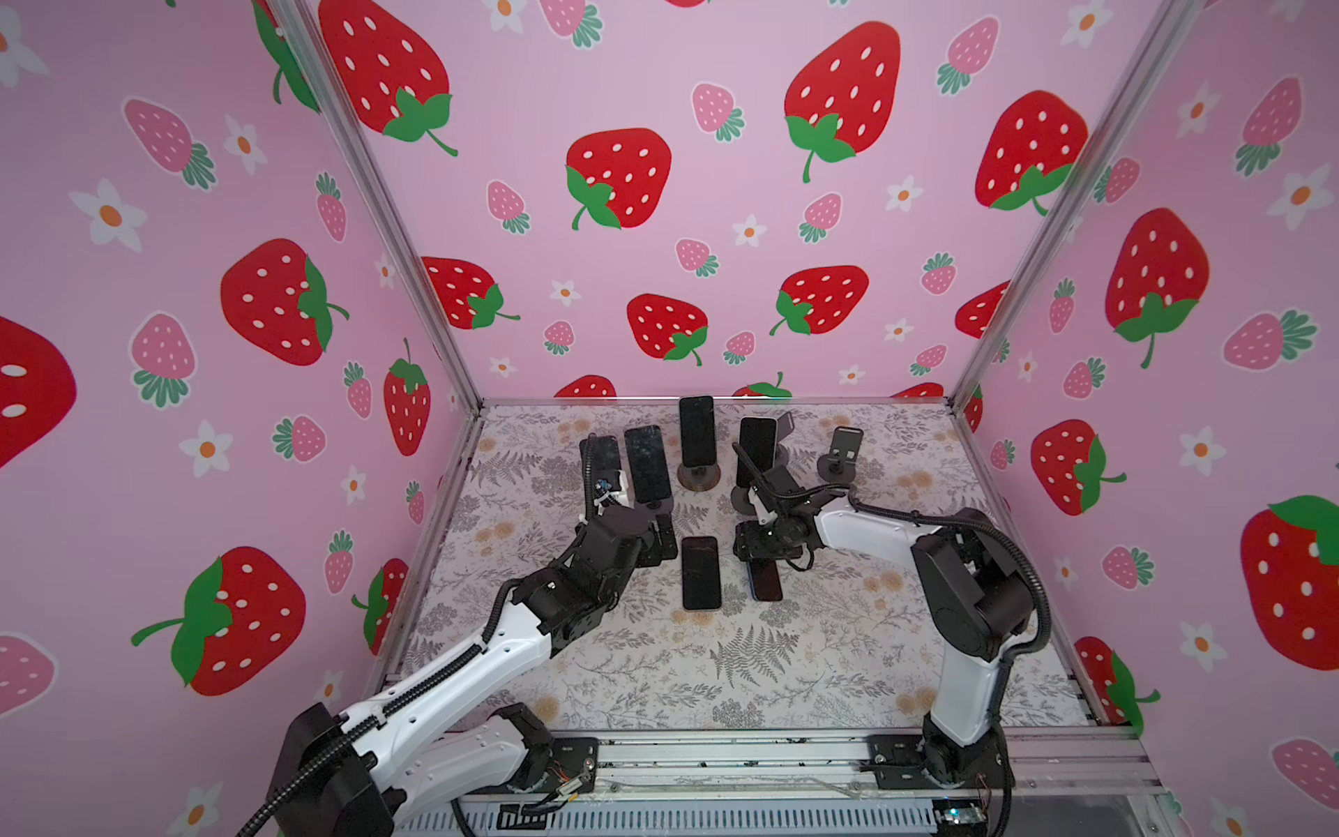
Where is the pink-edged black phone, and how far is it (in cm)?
(701, 579), 93.6 cm
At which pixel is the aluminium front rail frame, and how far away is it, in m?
(851, 764), 0.770 m
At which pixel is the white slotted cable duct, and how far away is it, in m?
(914, 819), 0.717 m
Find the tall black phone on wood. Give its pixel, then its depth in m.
(698, 437), 1.008 m
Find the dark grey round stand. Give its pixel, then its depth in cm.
(838, 465), 109.5 cm
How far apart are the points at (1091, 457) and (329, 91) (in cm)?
132.8
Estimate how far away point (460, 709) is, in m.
0.471
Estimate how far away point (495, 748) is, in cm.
60.3
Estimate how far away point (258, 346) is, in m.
0.650
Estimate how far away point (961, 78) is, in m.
0.772
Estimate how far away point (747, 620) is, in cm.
90.1
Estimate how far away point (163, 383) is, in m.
0.536
